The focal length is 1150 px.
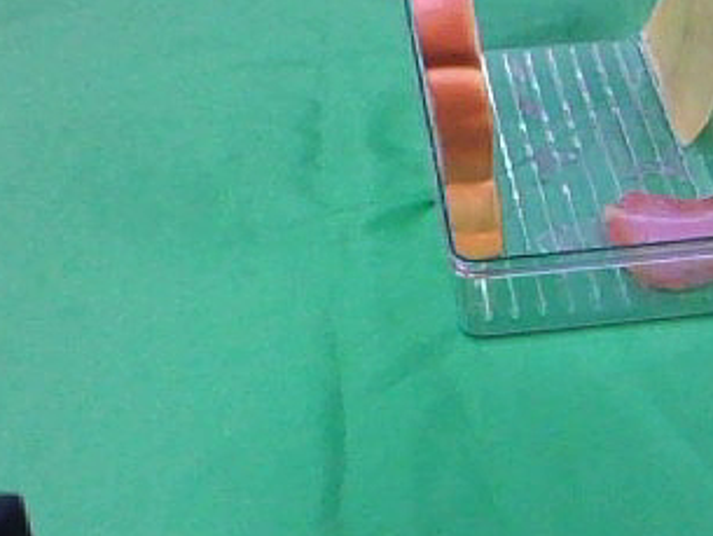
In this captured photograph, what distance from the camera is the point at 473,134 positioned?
16.21 inches

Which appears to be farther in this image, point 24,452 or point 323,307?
point 323,307

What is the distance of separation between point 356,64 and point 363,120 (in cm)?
4.0

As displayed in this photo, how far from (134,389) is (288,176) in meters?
0.122

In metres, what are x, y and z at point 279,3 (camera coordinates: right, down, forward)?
(-0.039, -0.133, 0.586)

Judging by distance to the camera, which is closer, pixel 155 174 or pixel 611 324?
pixel 611 324

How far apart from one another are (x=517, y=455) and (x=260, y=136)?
197mm

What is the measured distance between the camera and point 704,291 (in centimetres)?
44.4

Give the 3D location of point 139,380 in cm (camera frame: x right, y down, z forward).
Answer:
(-8.1, 4.2, 43.9)

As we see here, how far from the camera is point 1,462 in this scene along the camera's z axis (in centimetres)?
41.9

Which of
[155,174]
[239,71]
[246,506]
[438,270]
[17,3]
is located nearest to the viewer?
[246,506]

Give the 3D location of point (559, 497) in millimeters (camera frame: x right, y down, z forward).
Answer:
(70, 79, 397)

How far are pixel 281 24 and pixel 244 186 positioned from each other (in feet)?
0.368

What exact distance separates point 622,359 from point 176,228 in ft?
0.629

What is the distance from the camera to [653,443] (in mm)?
408

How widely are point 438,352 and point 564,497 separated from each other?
2.97 inches

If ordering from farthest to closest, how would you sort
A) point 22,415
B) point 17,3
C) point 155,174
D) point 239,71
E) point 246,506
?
point 17,3, point 239,71, point 155,174, point 22,415, point 246,506

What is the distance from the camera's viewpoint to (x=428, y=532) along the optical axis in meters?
0.391

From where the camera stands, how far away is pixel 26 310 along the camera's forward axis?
46.3 centimetres

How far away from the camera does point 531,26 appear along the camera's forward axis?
0.557 metres

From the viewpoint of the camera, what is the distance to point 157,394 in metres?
0.434

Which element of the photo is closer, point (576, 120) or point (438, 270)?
point (438, 270)

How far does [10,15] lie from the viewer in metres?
0.588
